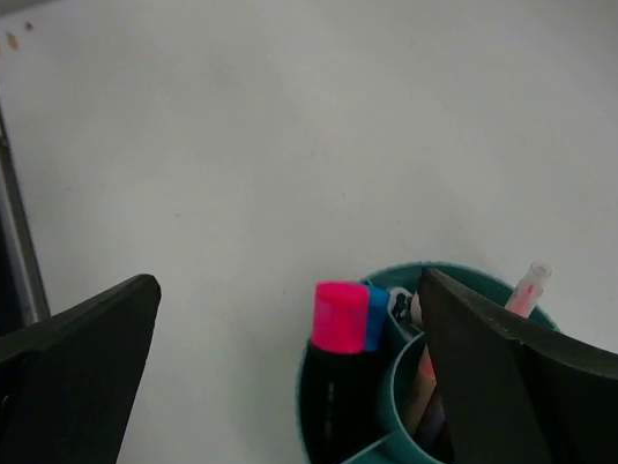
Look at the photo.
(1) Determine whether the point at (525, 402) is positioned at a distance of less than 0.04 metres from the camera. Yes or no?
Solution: no
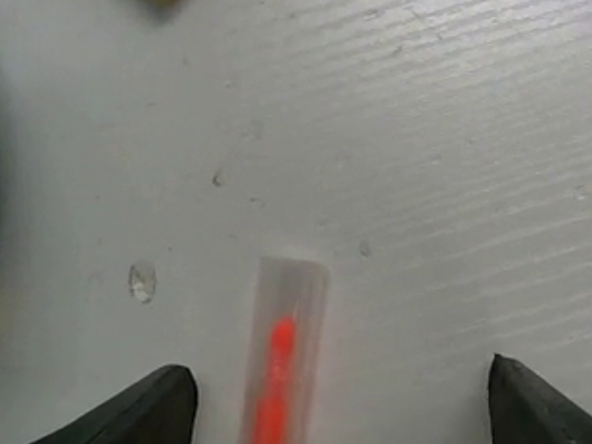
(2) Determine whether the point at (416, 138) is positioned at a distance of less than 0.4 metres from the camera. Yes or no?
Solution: yes
